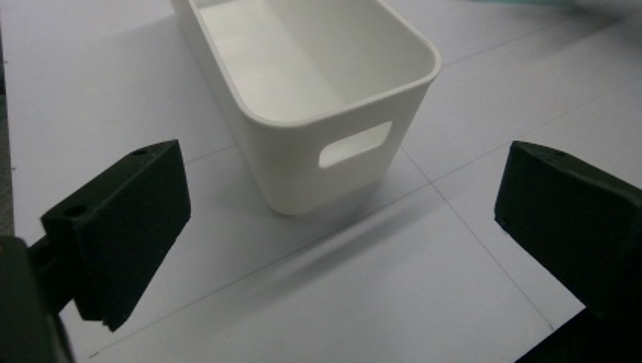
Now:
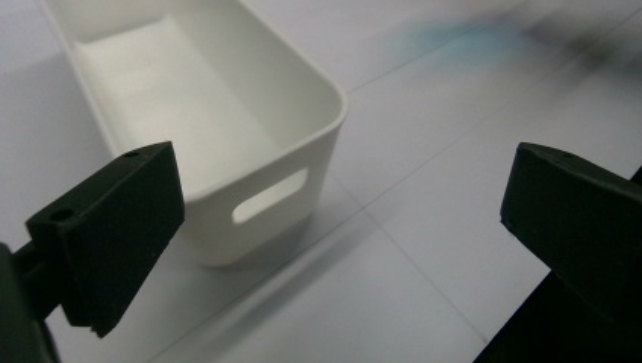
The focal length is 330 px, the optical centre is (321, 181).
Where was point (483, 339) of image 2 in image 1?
[550, 325]
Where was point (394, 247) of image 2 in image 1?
[460, 223]
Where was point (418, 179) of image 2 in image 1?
[490, 162]
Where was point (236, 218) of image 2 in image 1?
[321, 161]
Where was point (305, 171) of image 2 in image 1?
[389, 125]
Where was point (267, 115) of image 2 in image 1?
[346, 84]
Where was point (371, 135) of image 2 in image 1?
[444, 116]
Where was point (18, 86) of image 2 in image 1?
[128, 45]
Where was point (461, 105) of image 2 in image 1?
[542, 96]
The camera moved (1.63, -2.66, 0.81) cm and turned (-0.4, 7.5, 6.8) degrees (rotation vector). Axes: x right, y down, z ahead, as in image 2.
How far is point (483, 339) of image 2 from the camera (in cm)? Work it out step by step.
In image 1: (550, 325)
Lens distortion: small
Corrected for the turn = (550, 325) rotated by (0.4, -7.5, -6.8) degrees = (504, 288)
Disparity in y = 288 - 339 = -51 px
Pixels from centre = 288 - 181 = 107 px
Depth = (focal length * move down - pixels from centre * move ahead) / disparity = (330 * (-2.66) - 107 * 0.81) / (-51) = (-877.8 - 86.67) / (-51) = -964.47 / (-51) = 18.9 cm
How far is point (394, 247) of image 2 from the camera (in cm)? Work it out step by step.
In image 1: (460, 223)
Lens distortion: small
Corrected for the turn = (460, 223) rotated by (0.4, -7.5, -6.8) degrees = (415, 205)
Disparity in y = 205 - 247 = -42 px
Pixels from centre = 205 - 181 = 24 px
Depth = (focal length * move down - pixels from centre * move ahead) / disparity = (330 * (-2.66) - 24 * 0.81) / (-42) = (-877.8 - 19.44) / (-42) = -897.24 / (-42) = 21.4 cm
